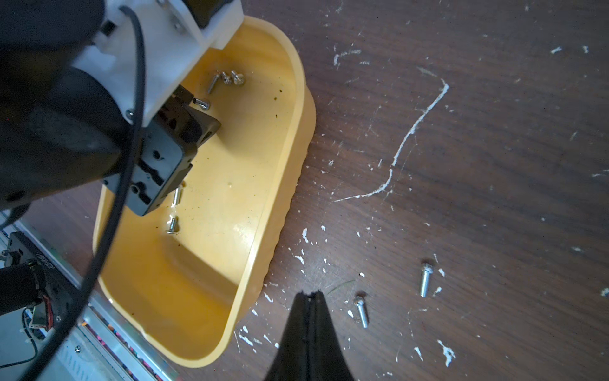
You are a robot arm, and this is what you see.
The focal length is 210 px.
Query: i need the depth for the table at 461,132
Result: about 15.7 centimetres
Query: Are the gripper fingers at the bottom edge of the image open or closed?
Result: The gripper looks closed, with its fingers together.
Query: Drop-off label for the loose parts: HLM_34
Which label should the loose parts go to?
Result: The loose parts should go to HLM_34.
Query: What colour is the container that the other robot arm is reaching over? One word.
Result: Yellow.
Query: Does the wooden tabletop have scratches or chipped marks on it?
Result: Yes, there are pale scratches and chips on it.
Query: What depth does the camera see the point at 294,275 at?
Result: about 20.4 centimetres
